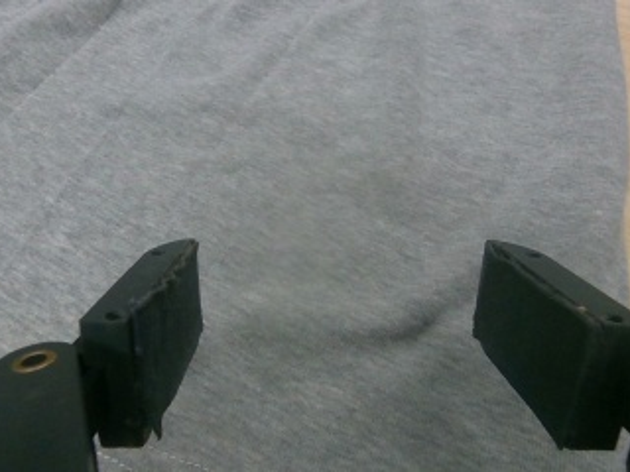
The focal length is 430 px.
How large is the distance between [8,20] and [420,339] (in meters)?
0.23

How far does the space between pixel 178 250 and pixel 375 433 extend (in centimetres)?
7.3

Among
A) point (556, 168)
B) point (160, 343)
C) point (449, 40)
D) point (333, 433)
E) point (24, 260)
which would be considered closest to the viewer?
point (160, 343)

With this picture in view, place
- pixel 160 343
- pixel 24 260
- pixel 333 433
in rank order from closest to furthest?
pixel 160 343
pixel 333 433
pixel 24 260

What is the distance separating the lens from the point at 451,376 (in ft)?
0.40

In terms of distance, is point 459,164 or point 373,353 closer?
point 373,353

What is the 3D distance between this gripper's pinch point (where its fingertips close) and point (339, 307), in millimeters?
24

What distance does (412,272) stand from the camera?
138 mm

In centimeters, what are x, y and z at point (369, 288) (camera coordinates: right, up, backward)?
(1.7, -1.6, -13.6)

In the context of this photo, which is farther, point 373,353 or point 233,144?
point 233,144

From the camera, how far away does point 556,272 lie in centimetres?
8.4

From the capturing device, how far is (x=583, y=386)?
0.07m

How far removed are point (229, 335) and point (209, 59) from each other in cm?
12.1

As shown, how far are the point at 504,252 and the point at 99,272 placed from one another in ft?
0.39

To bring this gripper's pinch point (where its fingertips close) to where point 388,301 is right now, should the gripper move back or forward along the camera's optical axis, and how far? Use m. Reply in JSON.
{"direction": "forward", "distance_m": 0.021}

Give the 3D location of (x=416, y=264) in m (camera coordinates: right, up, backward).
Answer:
(0.033, -0.009, -0.140)

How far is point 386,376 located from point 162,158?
11.0 cm

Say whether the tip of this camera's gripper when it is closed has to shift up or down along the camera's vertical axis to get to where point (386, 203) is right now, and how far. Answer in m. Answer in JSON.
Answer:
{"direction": "up", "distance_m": 0.020}

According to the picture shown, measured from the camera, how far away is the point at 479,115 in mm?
170

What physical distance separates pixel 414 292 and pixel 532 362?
0.180 ft

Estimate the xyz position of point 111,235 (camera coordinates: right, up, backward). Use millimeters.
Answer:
(-70, 0, -142)

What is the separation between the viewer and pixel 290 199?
151 mm

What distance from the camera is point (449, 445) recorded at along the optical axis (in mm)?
115

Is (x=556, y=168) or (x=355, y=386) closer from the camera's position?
(x=355, y=386)

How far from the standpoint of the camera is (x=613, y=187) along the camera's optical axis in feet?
0.50

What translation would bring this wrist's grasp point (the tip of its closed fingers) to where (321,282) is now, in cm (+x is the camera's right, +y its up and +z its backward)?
(-0.2, -0.6, -2.4)

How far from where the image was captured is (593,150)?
0.16 meters
